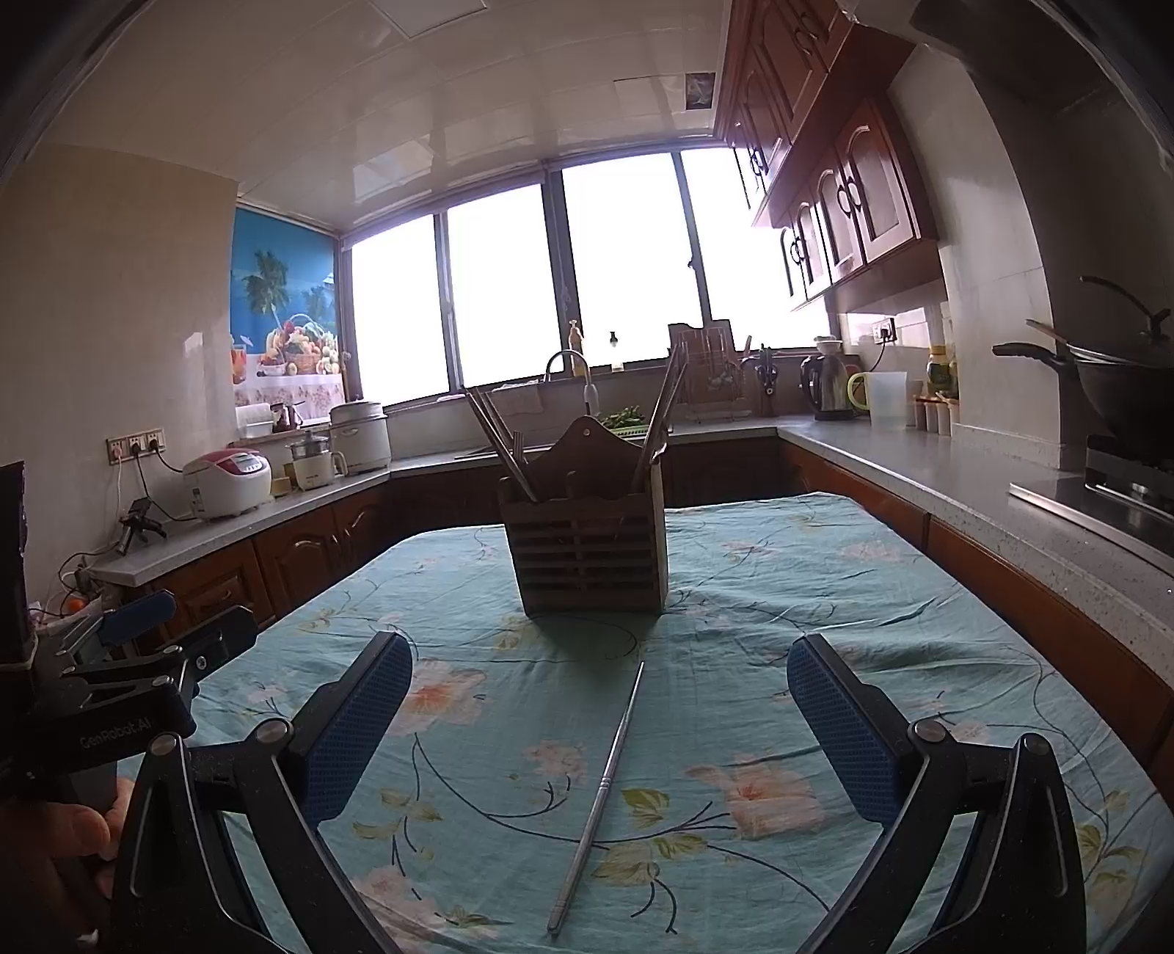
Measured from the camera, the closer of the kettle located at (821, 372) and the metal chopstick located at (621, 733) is the metal chopstick.
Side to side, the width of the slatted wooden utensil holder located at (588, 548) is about 139 millimeters.
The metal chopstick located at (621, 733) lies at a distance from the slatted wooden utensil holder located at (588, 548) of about 175 millimeters.
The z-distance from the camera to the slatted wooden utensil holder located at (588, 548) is 383 millimeters.
